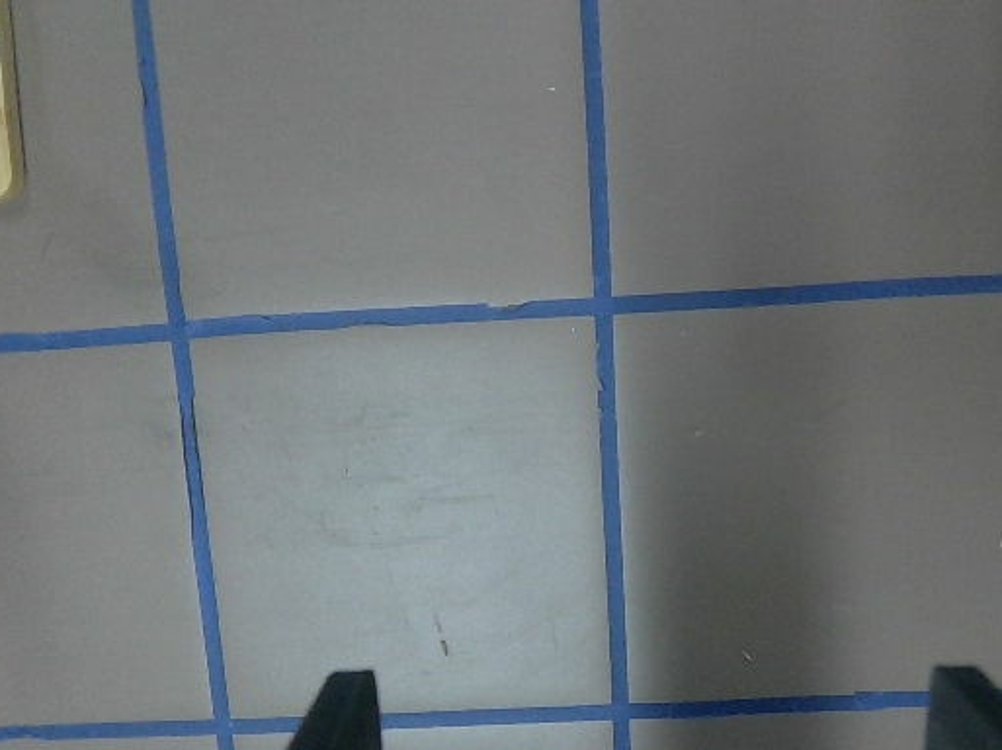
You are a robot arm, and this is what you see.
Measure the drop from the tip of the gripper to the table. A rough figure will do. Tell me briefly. I'd estimate 354 mm.
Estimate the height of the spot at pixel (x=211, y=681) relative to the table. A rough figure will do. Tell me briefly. Its height is 0 mm.
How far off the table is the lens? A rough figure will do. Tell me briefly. It's 505 mm up.
